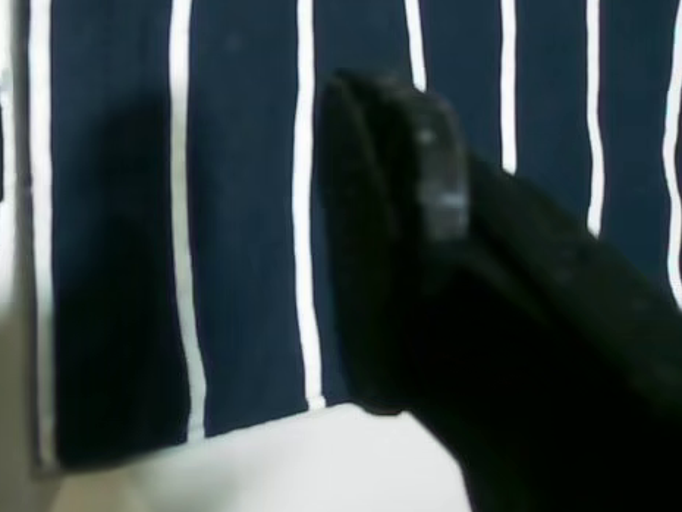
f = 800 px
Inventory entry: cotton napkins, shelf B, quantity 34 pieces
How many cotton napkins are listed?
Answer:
34 pieces
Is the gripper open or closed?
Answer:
The gripper looks closed.
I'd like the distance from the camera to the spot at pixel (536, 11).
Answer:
Approx. 192 mm.
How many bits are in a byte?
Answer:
Eight bits
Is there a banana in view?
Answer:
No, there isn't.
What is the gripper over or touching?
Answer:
Dark striped cloth
